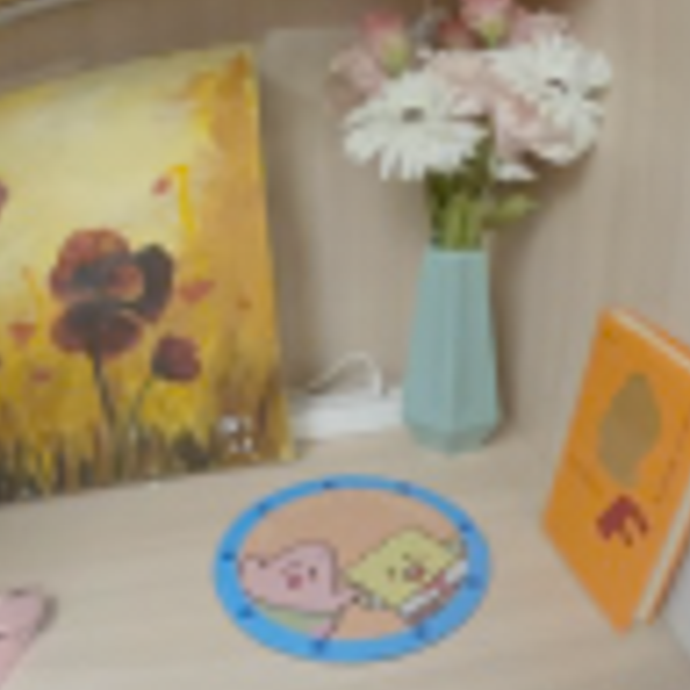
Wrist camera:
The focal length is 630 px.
Query: Is the point at (535,97) farther from the camera than the point at (61,348)? Answer yes or no.
Result: No
Query: Guess how far the point at (32,53) is from the lens. A rough figure will do.
Result: ~51 cm
Query: Tell me the distance from the viewpoint to the point at (104,449). A rough figure will do.
Result: ~56 cm
Query: Tell me if the point at (578,650) is farther away than the point at (212,233). Answer yes or no.
Result: No
